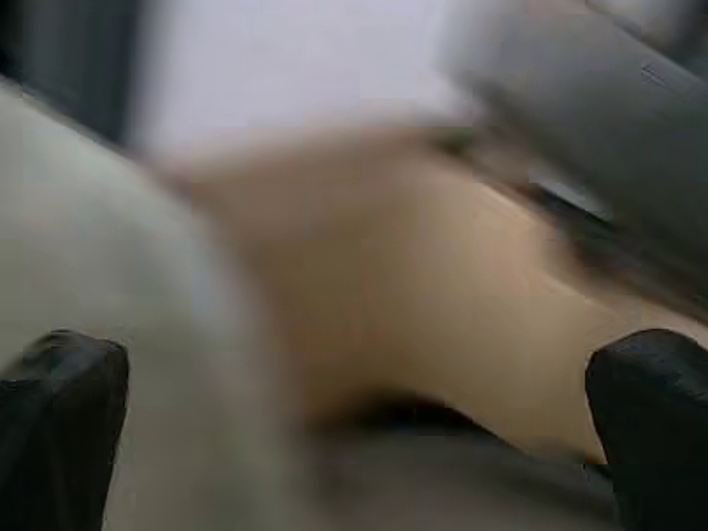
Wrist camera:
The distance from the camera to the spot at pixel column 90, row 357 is 3 inches.
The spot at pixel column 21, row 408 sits 3 inches from the camera.
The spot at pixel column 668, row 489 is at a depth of 3 inches.
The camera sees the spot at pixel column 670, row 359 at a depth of 3 inches.
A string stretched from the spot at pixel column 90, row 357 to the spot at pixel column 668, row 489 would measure 3 inches.
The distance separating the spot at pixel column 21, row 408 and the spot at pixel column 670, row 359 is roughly 3 inches.
